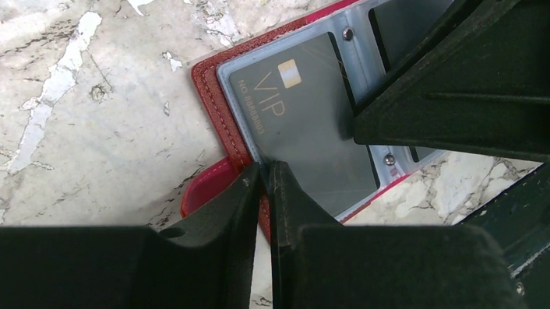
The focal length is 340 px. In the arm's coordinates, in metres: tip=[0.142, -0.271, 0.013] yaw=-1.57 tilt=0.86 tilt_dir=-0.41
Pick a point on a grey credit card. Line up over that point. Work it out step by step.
Grey credit card: at (291, 91)
Going straight down, the gripper lands at: (258, 164)
Error right in the image ≈ 0.013 m
Error up in the image ≈ 0.034 m
Image right, in the arm's axes = (cos(yaw), sin(yaw)) = (cos(-1.57), sin(-1.57)) = (0.001, -1.000)
Image up, in the arm's axes = (-sin(yaw), cos(yaw)) = (1.000, 0.001)
Move = error right * image right + error up * image up = 0.013 * (0.001, -1.000) + 0.034 * (1.000, 0.001) = (0.034, -0.013) m
Goal = tip + move = (0.142, -0.271) + (0.034, -0.013) = (0.176, -0.284) m
Distance to move = sqrt(0.034^2 + (-0.013)^2) = 0.036 m
Lined up before moving (within 0.02 m)? 0.036 >= 0.02, so no
